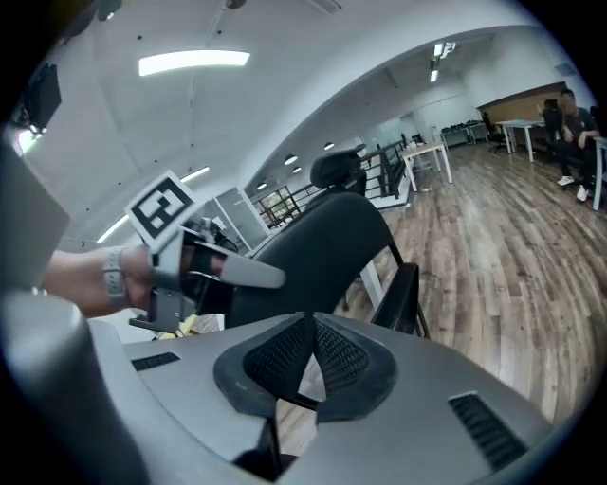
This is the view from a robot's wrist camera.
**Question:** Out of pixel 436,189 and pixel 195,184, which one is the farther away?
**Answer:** Pixel 195,184, it's more distant.

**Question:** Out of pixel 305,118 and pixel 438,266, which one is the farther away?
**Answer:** Pixel 305,118, it's more distant.

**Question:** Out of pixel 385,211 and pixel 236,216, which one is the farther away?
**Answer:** Pixel 236,216, it's more distant.

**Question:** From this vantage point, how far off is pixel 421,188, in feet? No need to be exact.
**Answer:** I'd say 7 feet.

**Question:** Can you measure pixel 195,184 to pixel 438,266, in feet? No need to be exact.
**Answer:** About 19 feet.

